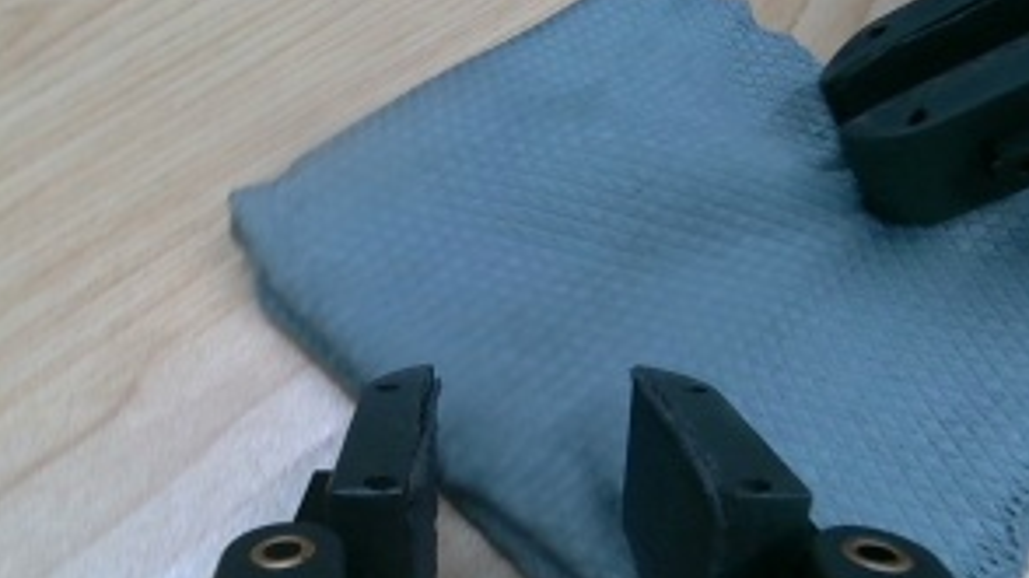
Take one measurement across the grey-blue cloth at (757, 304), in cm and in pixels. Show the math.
Real size ≈ 12.0 cm
Edge pixels: (484, 56), (1028, 550)
Size in pixels = √((1028 - 484)² + (550 - 56)²) = 735 px
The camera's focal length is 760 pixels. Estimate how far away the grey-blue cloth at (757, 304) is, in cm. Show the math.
Distance from the camera = focal length · real size / size in pixels = 760 · 12.0 / 735 = 12.4 cm
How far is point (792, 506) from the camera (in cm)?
6.8
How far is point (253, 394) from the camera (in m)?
0.120
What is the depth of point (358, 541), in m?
0.072
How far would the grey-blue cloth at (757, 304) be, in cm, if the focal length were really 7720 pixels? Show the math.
Distance from the camera = focal length · real size / size in pixels = 7720 · 12.0 / 735 = 126.0 cm
